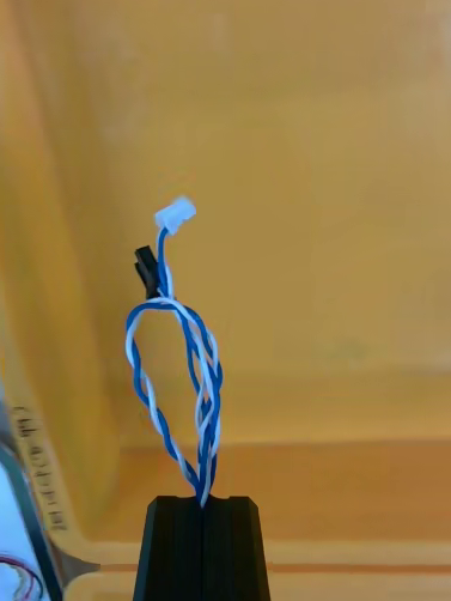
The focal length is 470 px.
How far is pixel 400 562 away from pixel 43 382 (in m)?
0.192

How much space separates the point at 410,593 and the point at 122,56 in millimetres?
296

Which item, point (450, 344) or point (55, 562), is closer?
point (450, 344)

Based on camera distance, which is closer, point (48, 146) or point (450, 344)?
point (48, 146)

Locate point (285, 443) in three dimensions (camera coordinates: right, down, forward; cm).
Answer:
(3.6, 8.7, 29.2)

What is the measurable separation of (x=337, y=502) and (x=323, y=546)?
1.06 inches

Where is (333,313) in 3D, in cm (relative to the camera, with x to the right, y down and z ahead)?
(5.7, 0.6, 25.4)

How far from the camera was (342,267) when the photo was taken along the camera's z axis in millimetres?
243

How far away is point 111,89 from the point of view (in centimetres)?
21.5

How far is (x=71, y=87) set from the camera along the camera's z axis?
21.5cm

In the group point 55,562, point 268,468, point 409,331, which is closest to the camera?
point 409,331

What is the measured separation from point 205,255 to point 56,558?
229 mm

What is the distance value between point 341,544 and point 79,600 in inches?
5.86

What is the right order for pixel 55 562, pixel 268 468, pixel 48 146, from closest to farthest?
pixel 48 146 < pixel 268 468 < pixel 55 562

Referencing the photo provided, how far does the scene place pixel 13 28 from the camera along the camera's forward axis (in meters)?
0.205

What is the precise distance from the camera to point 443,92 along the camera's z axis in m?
0.207

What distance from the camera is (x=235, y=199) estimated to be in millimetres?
232

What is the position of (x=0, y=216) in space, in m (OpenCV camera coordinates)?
(-0.094, -0.035, 0.191)

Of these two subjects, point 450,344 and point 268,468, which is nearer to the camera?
point 450,344

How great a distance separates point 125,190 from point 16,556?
0.290 m

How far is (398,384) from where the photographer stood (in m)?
0.270

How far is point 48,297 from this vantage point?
224 millimetres

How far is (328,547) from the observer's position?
0.236 metres
